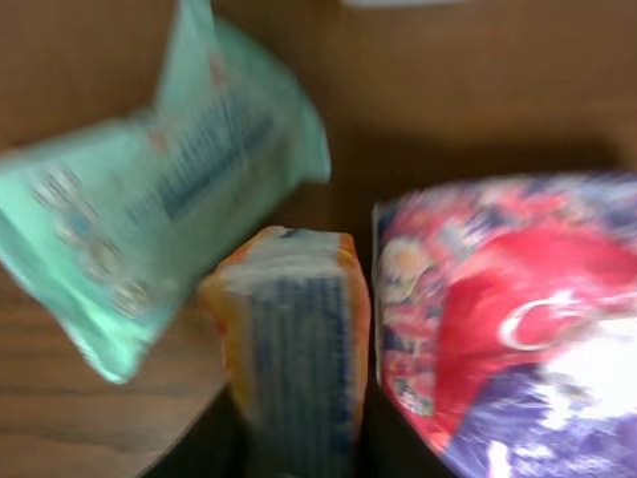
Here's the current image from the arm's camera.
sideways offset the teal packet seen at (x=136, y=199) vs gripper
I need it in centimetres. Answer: left by 5.3 cm
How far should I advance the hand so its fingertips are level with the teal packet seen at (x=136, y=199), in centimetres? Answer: about 6.3 cm
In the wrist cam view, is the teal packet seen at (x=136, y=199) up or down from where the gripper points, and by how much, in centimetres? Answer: up by 2.2 cm
